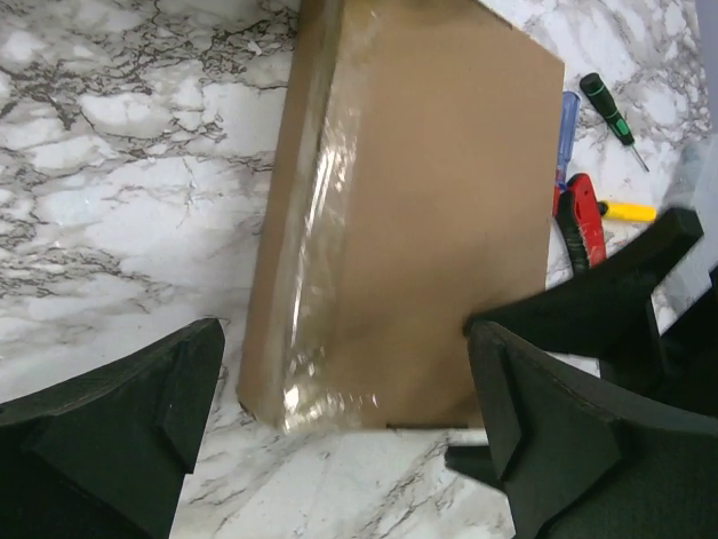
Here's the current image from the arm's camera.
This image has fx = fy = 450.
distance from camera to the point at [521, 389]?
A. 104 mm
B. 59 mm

A

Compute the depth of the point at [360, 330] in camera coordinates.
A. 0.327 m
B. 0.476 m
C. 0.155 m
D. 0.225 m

D

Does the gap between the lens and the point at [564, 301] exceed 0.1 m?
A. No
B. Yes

B

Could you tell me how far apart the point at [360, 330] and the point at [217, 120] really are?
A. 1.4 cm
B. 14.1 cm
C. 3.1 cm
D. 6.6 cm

B

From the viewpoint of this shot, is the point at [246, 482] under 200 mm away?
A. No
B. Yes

A

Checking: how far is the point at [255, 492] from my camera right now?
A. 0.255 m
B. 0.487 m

A

